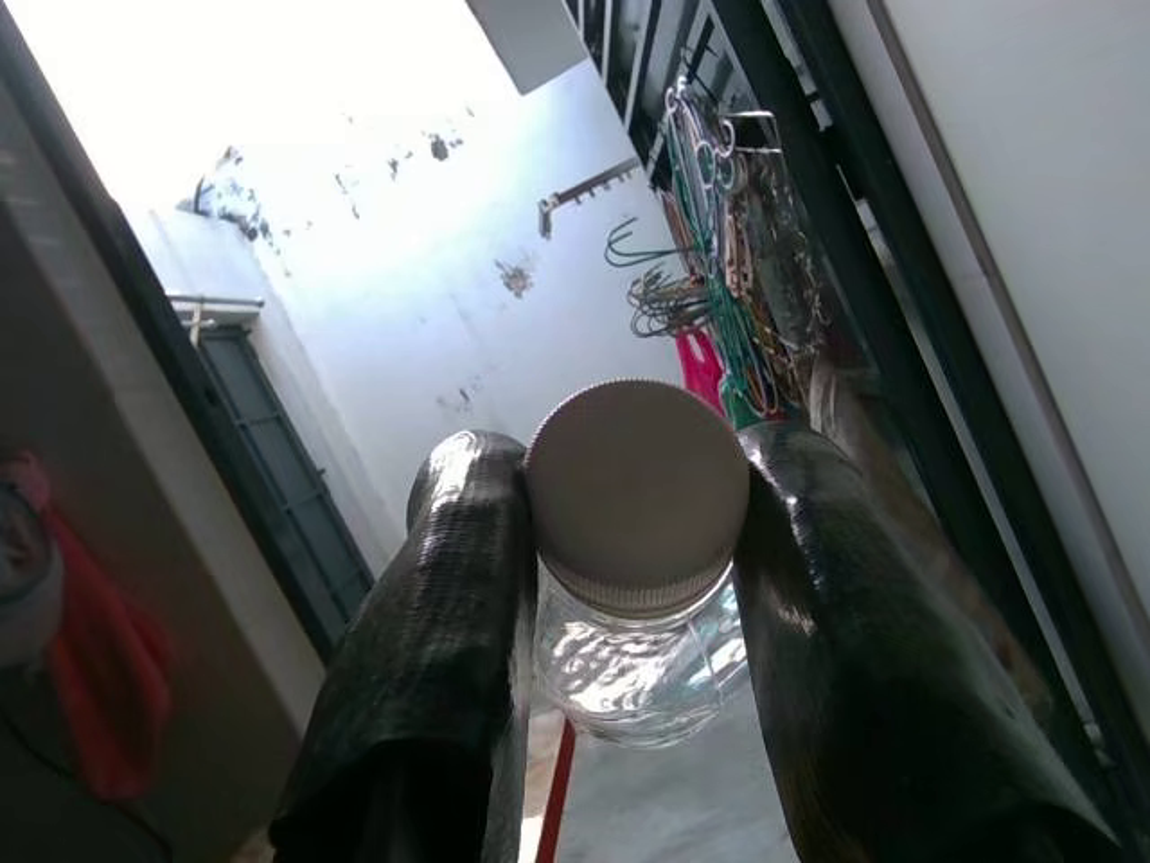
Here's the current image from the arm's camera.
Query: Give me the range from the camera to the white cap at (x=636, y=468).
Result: The camera is 8.8 centimetres from the white cap at (x=636, y=468).
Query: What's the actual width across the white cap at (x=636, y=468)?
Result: Roughly 2.6 centimetres.
